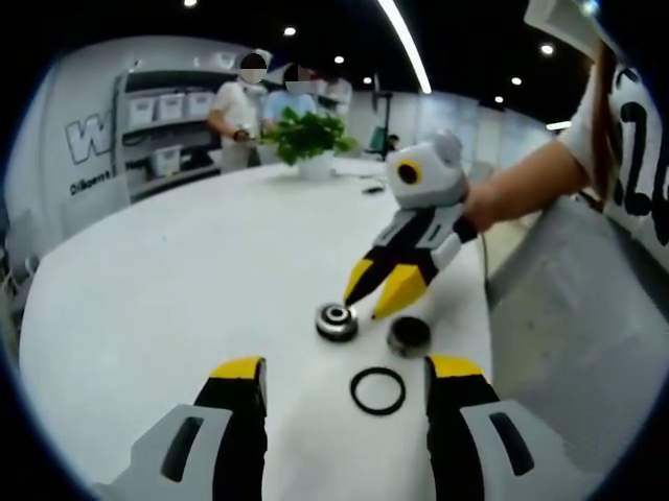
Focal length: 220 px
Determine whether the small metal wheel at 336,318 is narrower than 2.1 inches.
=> Yes
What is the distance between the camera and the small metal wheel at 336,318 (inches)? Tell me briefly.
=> Approximately 8.1 inches.
